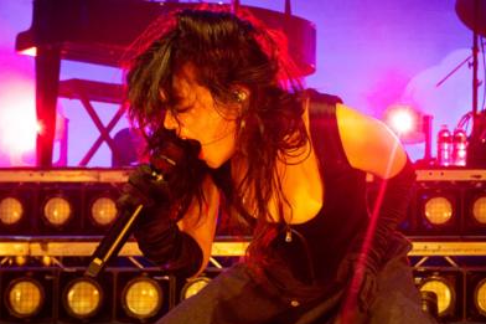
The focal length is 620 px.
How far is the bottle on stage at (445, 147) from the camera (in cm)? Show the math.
Endpoints: (444, 124), (444, 166)
Actual size ≈ 28.6 cm
Apparent size = 166 - 124 = 42 px
Distance = focal length · actual size / apparent size = 620 · 28.6 / 42 = 422.2 cm
